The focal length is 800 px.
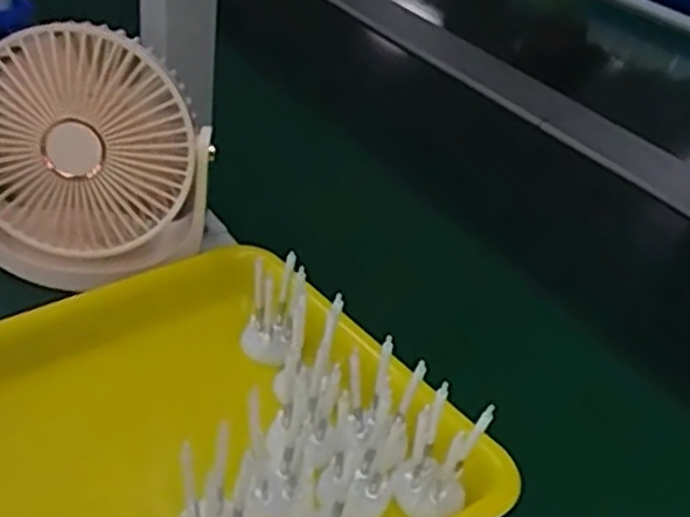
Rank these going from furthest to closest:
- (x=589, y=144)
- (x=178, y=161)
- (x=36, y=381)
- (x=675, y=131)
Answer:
(x=675, y=131)
(x=589, y=144)
(x=178, y=161)
(x=36, y=381)

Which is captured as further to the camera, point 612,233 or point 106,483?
point 612,233

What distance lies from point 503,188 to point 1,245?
58.1 centimetres

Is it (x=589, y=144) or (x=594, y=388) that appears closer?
(x=589, y=144)

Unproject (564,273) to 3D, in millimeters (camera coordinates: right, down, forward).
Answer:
(276, 19, 1014)

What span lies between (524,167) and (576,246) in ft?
0.47

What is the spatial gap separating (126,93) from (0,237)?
12.8 centimetres

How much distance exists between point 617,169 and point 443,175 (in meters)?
0.23

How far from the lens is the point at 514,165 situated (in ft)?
3.01

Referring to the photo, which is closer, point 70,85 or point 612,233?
point 70,85

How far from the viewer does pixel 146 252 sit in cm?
53.6

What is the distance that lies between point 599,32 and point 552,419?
709mm

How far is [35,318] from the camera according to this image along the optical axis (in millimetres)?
450

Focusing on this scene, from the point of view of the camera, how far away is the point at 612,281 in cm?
102.3

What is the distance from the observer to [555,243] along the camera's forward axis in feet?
3.24

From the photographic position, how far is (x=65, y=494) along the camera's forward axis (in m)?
0.50

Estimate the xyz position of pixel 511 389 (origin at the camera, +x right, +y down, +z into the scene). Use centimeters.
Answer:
(22.0, 17.2, 106.5)

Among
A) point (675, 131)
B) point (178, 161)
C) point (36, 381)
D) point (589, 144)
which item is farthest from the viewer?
point (675, 131)

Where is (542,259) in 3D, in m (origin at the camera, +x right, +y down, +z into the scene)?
(0.244, 0.001, 0.997)

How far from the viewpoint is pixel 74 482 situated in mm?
498

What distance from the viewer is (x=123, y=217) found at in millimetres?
549

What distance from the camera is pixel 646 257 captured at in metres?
1.02

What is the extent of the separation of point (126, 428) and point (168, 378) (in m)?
0.04
